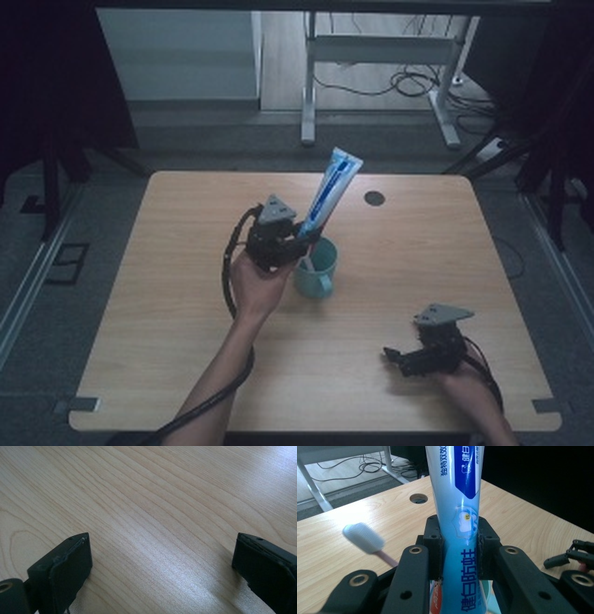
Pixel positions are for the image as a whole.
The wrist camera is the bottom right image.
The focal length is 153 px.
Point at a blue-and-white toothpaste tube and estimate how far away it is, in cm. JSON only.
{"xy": [458, 519], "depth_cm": 8.5}
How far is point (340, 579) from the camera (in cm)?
23.6
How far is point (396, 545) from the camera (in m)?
0.293
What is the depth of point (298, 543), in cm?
27.2
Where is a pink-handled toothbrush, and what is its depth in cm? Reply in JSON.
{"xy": [365, 538], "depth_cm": 10.6}
